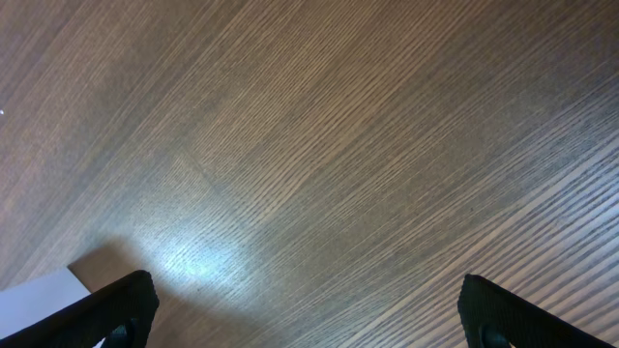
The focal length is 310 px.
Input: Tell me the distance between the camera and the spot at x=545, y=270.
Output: 0.220 meters
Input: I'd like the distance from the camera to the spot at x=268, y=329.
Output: 0.277 meters
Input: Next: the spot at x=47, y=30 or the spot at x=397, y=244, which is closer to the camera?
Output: the spot at x=397, y=244
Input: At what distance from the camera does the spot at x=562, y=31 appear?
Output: 0.205 meters
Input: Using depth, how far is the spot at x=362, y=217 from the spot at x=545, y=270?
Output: 0.133 meters
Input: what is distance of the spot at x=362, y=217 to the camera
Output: 0.248 meters
